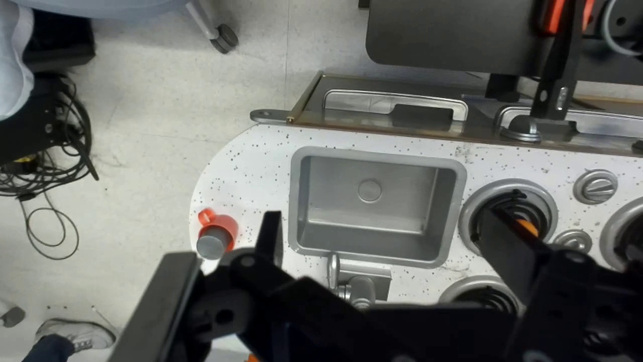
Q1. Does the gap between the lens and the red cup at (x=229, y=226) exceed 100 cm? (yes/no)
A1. no

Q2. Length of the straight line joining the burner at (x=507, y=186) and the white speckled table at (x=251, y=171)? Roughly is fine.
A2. approximately 37 cm

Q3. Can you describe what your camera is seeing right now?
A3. I'm looking down past my dark gripper at a toy-like kitchen counter with a basin, a tap and stove rings, with a pale floor and some cables beside it.

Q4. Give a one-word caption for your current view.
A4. Kitchen

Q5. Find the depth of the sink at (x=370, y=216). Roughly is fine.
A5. approximately 63 cm

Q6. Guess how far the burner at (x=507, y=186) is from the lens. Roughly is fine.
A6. approximately 52 cm

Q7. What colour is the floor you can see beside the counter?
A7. The floor is a pale off-white.

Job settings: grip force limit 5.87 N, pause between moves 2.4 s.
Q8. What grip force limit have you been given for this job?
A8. My grip force limit for this job is 5.87 N.

